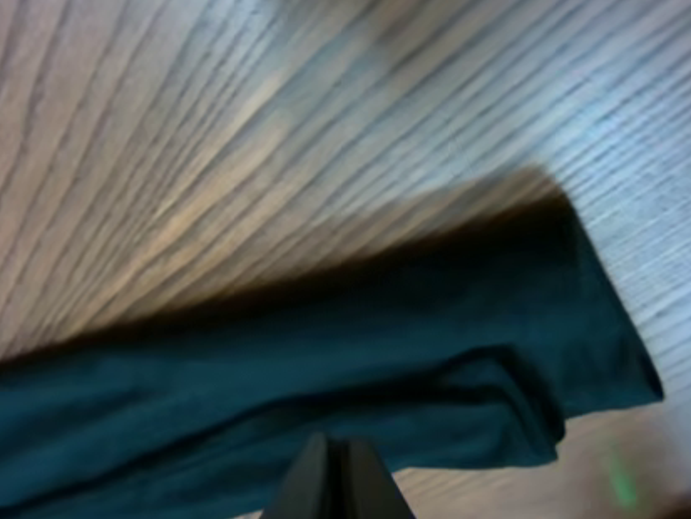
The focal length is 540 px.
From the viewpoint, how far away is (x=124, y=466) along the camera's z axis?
0.930ft

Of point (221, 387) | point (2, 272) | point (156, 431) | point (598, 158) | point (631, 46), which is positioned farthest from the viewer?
point (156, 431)

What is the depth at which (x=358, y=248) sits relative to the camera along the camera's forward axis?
0.194m

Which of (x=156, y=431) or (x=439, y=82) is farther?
(x=156, y=431)

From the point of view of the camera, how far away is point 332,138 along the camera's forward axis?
0.166 m

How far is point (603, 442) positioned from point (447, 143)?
194 millimetres

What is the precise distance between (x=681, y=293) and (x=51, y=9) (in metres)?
0.227

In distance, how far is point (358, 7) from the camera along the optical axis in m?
0.140

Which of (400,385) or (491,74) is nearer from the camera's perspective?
(491,74)

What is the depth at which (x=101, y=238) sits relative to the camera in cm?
19.5

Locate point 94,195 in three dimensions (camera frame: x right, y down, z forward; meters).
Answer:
(-0.085, -0.022, 0.183)

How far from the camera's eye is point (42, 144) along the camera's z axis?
6.71 inches

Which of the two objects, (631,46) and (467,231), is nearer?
(631,46)

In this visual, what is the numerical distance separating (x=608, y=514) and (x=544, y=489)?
0.179ft

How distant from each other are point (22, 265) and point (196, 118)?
0.101 metres

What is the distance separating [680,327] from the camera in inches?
8.45

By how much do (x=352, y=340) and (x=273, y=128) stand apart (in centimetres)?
9.0

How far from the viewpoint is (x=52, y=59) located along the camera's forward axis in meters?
0.152

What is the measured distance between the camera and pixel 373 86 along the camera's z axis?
15.4 centimetres

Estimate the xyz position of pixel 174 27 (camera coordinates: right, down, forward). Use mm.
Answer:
(-46, -62, 145)

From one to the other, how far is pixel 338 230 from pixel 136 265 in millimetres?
79

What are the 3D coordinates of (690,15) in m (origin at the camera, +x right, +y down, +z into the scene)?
(0.088, -0.062, 0.139)

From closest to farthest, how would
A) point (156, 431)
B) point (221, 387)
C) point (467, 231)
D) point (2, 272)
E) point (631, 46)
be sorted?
point (631, 46), point (467, 231), point (2, 272), point (221, 387), point (156, 431)
